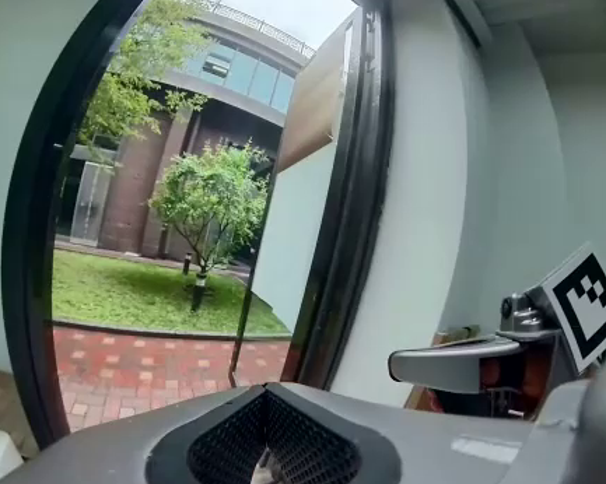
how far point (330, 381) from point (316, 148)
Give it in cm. 98.0 cm
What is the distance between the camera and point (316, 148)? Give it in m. 0.964 m
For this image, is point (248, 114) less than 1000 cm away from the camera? yes
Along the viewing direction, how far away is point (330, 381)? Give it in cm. 69.5 cm
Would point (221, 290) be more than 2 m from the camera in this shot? yes
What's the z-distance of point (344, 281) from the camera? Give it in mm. 709 mm
